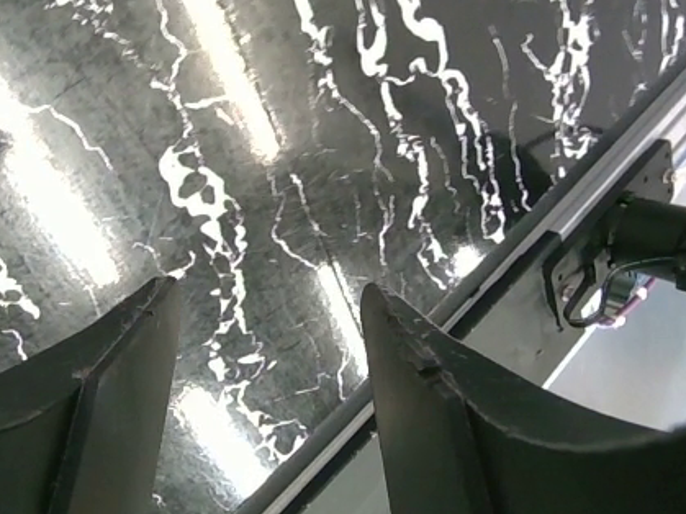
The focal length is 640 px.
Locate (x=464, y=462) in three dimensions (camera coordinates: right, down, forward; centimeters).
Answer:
(1.3, 2.3, 7.4)

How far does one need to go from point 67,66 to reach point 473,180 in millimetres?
280

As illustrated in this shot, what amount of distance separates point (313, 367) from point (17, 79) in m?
0.23

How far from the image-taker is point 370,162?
36.7 cm

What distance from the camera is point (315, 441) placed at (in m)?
0.40

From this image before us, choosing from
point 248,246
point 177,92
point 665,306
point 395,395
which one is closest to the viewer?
point 395,395

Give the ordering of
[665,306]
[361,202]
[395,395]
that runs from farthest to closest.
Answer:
[665,306] > [361,202] > [395,395]

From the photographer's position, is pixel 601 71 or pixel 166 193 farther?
pixel 601 71

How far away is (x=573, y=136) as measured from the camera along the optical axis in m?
0.51

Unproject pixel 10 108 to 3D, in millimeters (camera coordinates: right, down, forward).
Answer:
(-127, -56, 228)

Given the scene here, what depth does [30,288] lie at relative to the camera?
0.25 m

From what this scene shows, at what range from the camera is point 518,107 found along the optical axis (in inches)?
17.71

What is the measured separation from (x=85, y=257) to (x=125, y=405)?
0.18 m

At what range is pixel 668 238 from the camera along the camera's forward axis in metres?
0.53

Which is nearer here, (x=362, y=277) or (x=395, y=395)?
(x=395, y=395)

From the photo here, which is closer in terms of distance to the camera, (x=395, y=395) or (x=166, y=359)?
(x=395, y=395)

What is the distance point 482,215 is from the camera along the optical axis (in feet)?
1.49

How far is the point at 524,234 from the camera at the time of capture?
50.6 centimetres

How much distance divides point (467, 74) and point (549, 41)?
0.09m

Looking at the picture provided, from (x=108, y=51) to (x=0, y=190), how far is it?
0.07 m

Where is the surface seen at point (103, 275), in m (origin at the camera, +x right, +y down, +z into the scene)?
(-0.105, 0.008, 0.274)

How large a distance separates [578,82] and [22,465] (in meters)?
0.51

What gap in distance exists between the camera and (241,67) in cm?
29.3
